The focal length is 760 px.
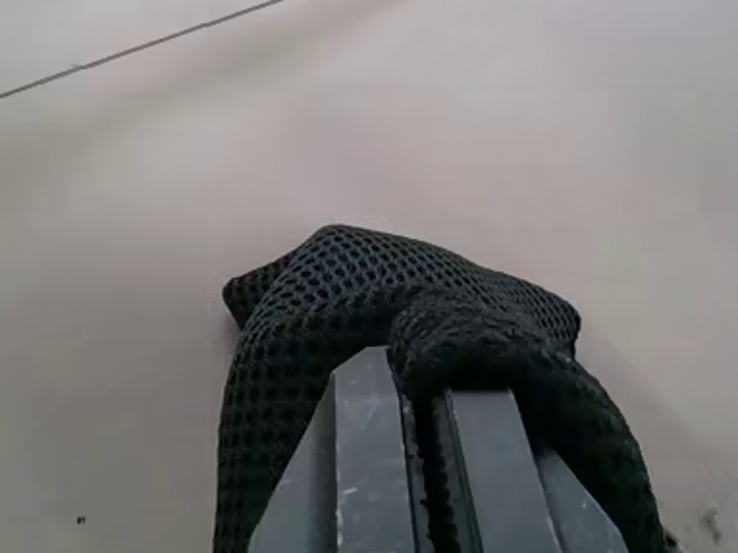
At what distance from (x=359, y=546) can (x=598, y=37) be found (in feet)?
0.883

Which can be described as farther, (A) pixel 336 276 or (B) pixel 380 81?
(B) pixel 380 81

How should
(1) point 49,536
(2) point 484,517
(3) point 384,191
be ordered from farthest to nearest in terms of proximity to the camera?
(3) point 384,191 > (1) point 49,536 > (2) point 484,517

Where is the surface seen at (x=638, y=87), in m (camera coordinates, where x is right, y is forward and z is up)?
(0.097, 0.283, 0.068)

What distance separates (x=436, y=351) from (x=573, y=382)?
0.015 meters

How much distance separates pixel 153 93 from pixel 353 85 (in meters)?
0.063

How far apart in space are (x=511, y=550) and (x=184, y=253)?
0.505 feet

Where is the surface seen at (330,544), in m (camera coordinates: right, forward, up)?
(-0.003, 0.062, -0.022)

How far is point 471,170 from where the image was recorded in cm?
24.1

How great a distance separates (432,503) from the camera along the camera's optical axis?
0.225 ft

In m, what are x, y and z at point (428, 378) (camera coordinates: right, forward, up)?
(0.006, 0.080, -0.011)

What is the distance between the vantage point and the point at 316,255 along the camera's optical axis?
0.432 feet

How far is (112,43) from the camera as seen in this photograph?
0.744 ft

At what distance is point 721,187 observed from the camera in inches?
10.56

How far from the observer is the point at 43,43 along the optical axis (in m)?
0.219

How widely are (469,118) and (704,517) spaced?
138mm

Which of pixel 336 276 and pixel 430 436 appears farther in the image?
pixel 336 276

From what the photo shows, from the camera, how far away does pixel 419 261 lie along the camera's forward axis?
13.1 centimetres

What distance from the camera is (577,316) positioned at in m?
0.215

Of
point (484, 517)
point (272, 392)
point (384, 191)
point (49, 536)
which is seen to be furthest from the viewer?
point (384, 191)

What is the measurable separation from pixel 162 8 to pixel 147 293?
100 millimetres

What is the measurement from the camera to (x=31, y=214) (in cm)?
19.3

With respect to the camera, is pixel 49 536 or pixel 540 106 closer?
pixel 49 536
